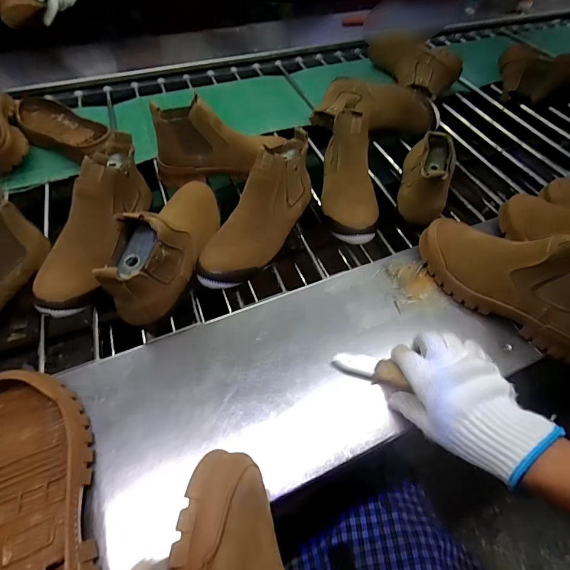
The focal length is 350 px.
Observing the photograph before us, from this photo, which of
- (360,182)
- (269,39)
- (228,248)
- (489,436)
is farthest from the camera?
(269,39)

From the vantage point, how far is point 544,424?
305 millimetres

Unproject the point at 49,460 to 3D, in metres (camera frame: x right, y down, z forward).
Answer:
(-0.249, 0.186, 0.409)

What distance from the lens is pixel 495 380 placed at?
346 mm

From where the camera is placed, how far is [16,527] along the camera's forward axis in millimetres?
370

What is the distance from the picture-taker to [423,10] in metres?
1.63

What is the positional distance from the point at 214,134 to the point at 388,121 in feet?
1.42

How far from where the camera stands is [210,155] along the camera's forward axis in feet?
2.25

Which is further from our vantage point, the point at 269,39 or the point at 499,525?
the point at 269,39

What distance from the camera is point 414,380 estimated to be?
382 millimetres

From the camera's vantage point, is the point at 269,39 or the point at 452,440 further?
the point at 269,39

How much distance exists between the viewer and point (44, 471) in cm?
40.2

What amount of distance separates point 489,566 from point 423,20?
2.15 meters

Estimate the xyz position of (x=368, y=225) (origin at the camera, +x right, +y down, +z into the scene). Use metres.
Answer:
(0.145, -0.103, 0.583)

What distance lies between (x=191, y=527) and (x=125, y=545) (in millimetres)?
135

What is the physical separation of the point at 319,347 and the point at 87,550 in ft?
1.01

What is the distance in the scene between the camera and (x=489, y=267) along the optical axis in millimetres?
469

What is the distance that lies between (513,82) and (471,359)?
36.66 inches

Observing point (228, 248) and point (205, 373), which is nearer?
point (205, 373)

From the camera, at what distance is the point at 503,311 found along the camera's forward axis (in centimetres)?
47.3

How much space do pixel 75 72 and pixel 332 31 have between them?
0.91 m

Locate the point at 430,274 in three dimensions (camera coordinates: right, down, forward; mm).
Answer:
(233, -18, 538)

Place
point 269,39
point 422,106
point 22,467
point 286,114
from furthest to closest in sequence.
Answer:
point 269,39 → point 286,114 → point 422,106 → point 22,467
